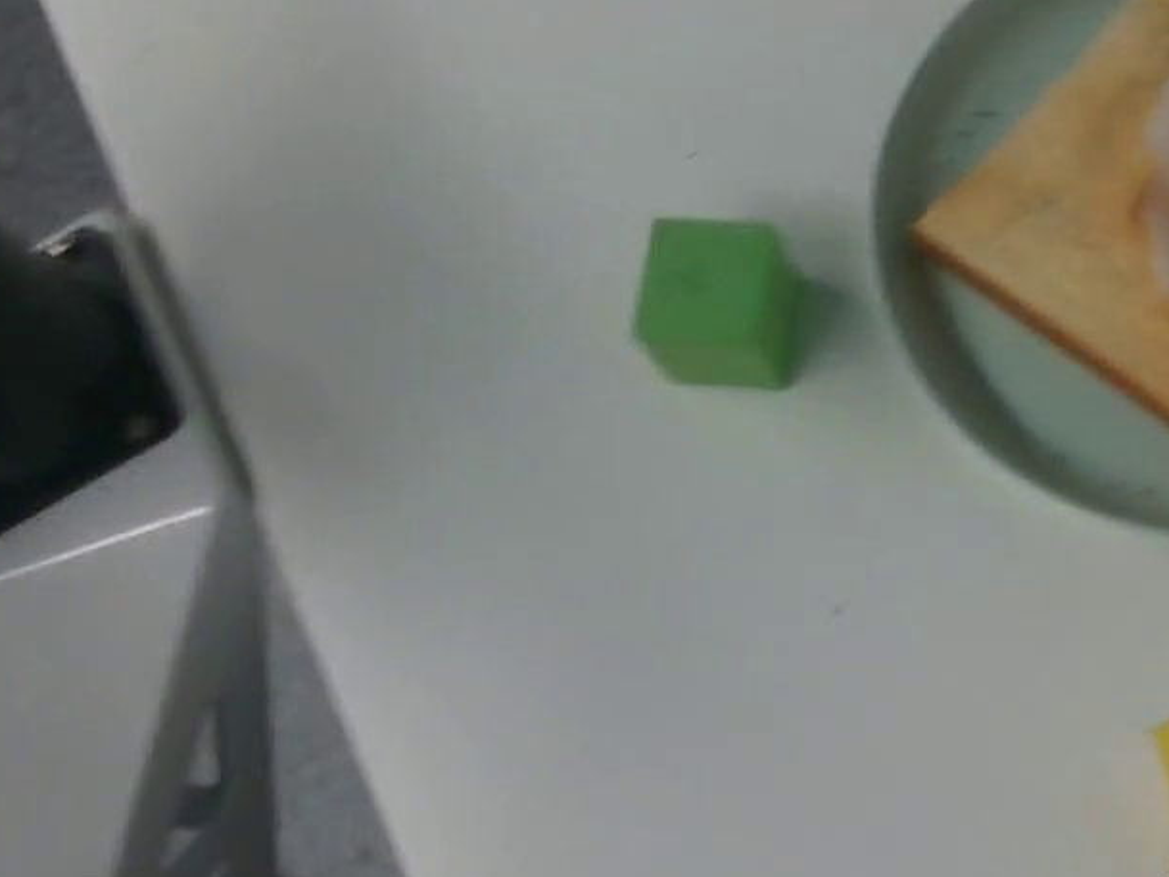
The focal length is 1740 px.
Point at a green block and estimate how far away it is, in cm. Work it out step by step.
Location: (716, 306)
Edge pixels: (714, 385), (723, 220)
Size in pixels = sqrt((723 - 714)**2 + (385 - 220)**2) = 165 px
True size ~ 4.4 cm
Distance = focal length * true size / size in pixels = 1740 * 4.4 / 165 = 46.4 cm
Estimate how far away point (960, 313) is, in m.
0.466
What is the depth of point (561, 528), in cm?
47.9
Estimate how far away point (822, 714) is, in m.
0.440
